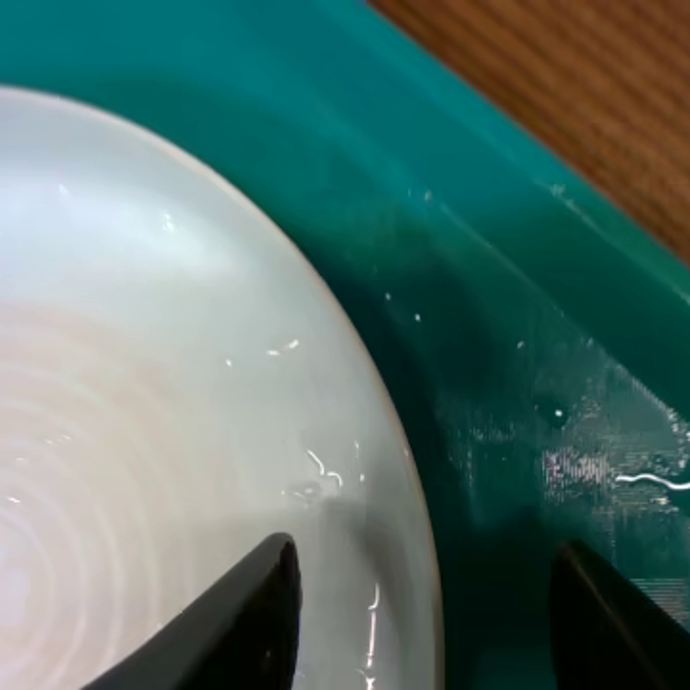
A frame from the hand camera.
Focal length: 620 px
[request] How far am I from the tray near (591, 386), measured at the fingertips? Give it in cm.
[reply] 4.4 cm, roughly.
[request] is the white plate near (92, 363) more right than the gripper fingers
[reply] Nope
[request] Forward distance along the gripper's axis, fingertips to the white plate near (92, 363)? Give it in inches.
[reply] About 1.2 in.
